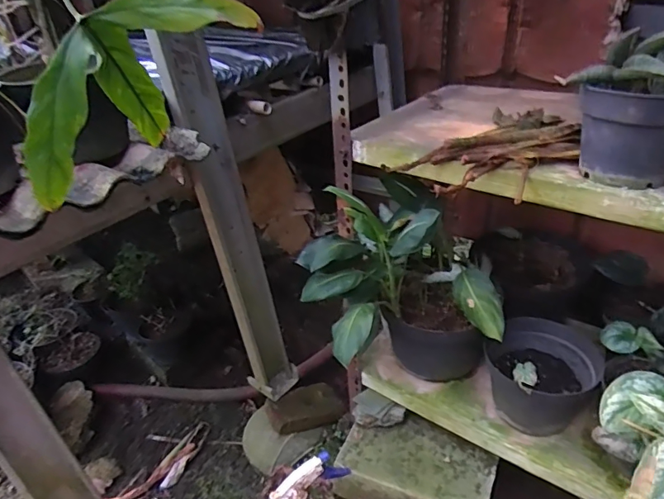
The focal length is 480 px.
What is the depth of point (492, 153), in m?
0.570
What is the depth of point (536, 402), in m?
0.749
